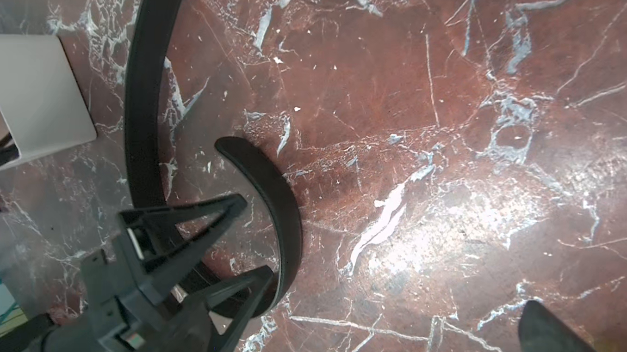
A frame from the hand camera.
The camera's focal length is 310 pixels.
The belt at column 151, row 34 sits 30.8 centimeters from the gripper's fingertips.
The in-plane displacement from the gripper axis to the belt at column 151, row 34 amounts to 19.6 centimeters to the left and 4.0 centimeters up.
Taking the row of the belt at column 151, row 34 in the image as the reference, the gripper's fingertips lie below it.
